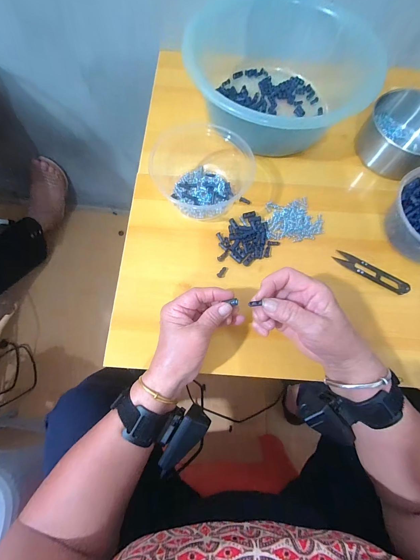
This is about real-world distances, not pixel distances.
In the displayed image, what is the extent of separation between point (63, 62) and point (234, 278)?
1.915 ft

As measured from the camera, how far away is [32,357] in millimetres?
702

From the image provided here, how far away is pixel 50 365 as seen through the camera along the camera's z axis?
70.6 cm

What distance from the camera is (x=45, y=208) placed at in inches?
30.58

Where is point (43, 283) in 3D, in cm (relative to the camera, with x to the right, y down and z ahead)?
(-56.3, 1.9, 78.9)

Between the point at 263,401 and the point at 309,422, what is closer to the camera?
the point at 309,422

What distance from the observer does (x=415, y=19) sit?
1.419 feet

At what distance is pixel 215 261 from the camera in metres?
0.336

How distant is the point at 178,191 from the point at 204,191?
0.128 ft

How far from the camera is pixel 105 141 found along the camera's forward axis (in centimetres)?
66.3

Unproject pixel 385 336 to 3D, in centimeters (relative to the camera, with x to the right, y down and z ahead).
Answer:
(22.4, 7.5, 31.3)

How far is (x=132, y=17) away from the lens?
18.36 inches

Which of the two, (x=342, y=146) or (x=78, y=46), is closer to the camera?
(x=342, y=146)

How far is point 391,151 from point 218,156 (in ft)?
0.854

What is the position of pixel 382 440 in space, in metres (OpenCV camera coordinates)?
(0.176, 0.167, 0.240)

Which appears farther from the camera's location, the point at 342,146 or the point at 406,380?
the point at 342,146

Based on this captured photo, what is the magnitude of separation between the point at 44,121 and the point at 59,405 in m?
0.676

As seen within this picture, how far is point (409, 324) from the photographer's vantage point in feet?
1.036

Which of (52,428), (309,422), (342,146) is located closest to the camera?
(309,422)

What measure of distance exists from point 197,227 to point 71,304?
651 mm

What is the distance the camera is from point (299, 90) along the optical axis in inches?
18.00

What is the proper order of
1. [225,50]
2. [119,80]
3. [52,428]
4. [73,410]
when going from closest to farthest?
[52,428], [73,410], [225,50], [119,80]

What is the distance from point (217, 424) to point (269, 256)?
56.9cm
